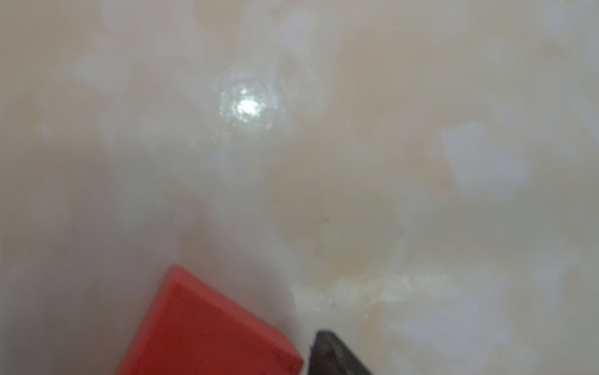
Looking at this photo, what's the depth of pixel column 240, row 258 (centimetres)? 11.1 cm
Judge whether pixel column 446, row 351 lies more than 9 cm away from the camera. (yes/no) yes
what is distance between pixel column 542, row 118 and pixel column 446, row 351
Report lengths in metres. 0.055 m
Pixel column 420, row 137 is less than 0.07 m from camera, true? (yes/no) no
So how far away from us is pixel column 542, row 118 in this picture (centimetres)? 13.1 cm
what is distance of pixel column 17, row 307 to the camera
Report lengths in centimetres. 9.6 cm
